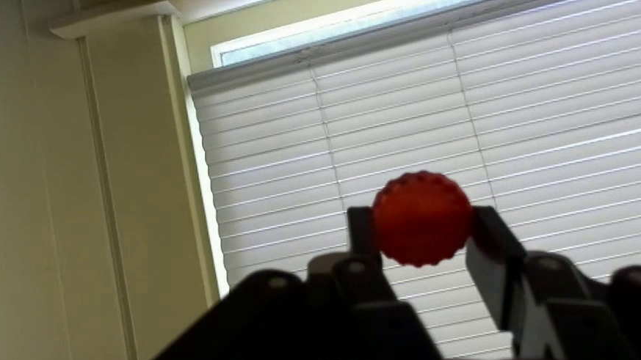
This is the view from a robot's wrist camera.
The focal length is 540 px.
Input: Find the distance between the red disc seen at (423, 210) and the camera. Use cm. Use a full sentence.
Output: From the viewpoint of this photo, the red disc seen at (423, 210) is 15.6 cm away.
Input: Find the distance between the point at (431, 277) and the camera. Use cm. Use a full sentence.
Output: From the viewpoint of this photo, the point at (431, 277) is 72.5 cm away.
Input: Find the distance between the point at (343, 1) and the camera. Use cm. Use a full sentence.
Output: From the viewpoint of this photo, the point at (343, 1) is 79.3 cm away.
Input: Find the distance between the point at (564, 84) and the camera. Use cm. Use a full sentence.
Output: From the viewpoint of this photo, the point at (564, 84) is 71.8 cm away.
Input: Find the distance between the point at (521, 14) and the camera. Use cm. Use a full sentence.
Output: From the viewpoint of this photo, the point at (521, 14) is 73.2 cm away.
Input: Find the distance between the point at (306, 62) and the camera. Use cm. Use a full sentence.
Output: From the viewpoint of this photo, the point at (306, 62) is 77.3 cm away.
